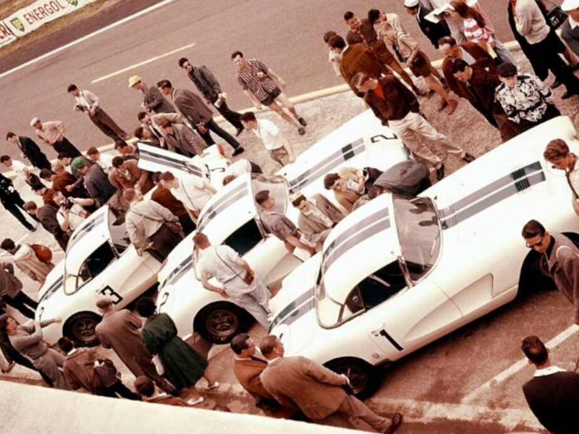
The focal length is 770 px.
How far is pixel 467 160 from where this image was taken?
1022cm

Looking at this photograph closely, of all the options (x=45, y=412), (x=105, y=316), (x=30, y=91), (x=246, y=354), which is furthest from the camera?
(x=30, y=91)

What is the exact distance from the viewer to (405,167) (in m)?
9.41

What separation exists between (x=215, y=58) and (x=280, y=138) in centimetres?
668

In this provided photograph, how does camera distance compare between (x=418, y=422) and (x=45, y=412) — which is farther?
(x=418, y=422)

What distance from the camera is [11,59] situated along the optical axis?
93.3ft

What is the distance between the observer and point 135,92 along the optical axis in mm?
18982

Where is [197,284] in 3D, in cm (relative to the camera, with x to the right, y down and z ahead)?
(-120, 88, 1005)

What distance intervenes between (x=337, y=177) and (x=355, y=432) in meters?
5.63

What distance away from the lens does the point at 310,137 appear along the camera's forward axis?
1307cm

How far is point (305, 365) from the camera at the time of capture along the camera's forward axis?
6.84m

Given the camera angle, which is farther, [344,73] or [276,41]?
[276,41]

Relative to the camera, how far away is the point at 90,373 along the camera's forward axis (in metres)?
9.34

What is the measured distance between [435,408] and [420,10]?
647cm

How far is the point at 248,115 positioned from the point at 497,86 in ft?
12.3

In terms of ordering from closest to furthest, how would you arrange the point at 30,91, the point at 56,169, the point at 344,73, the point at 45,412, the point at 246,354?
1. the point at 45,412
2. the point at 246,354
3. the point at 344,73
4. the point at 56,169
5. the point at 30,91

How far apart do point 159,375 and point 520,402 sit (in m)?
4.54

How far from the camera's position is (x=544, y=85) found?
8.63 metres

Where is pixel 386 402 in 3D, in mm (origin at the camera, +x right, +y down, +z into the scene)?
(1032, 1975, 8134)

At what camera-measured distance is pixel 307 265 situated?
9.23 meters

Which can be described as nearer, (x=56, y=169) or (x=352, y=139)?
(x=352, y=139)

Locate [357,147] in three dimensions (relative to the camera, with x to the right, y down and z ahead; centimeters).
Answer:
(92, -94, 1033)

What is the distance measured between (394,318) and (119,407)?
131 inches
